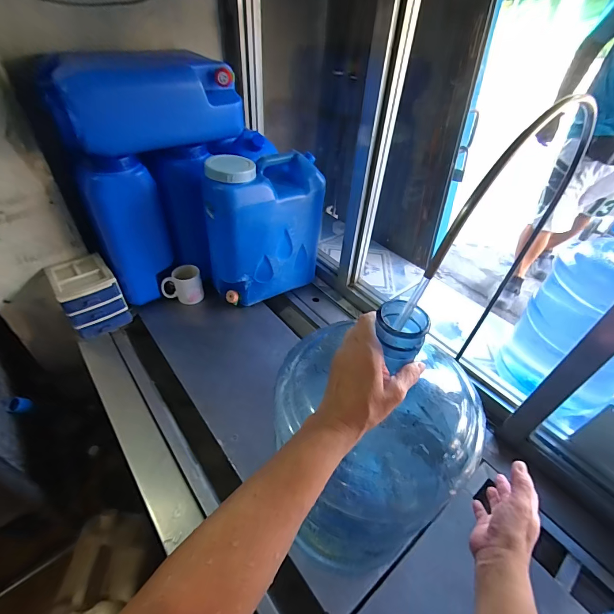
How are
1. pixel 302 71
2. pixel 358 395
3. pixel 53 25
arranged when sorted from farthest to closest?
pixel 302 71 → pixel 53 25 → pixel 358 395

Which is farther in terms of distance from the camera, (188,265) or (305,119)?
(305,119)

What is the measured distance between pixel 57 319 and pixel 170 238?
1.405ft

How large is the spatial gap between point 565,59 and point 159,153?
1.783m

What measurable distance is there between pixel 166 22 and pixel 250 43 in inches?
9.75

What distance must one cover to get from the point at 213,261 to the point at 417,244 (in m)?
0.767

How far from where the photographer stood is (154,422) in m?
0.782

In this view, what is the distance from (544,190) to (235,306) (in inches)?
65.11

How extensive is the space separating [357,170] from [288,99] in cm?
78.4

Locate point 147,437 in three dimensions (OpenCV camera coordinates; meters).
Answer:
(-0.360, 0.295, 0.757)

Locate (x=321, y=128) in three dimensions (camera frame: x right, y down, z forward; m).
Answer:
(0.067, -0.813, 1.523)

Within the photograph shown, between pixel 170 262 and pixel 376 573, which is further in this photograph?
pixel 170 262

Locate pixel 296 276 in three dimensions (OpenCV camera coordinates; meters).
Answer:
(-0.035, -0.098, 1.081)

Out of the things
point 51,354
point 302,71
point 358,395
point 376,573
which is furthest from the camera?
point 302,71

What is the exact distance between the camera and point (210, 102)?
0.833 m

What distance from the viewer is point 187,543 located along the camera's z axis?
0.260 metres

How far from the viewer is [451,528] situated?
0.626m

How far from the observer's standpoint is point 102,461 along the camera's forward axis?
1.155m

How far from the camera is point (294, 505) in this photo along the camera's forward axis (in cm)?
27.5

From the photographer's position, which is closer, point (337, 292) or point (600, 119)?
point (337, 292)

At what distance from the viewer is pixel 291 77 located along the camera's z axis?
4.444ft

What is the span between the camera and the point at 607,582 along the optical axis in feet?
1.974

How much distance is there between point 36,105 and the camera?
74.4 cm
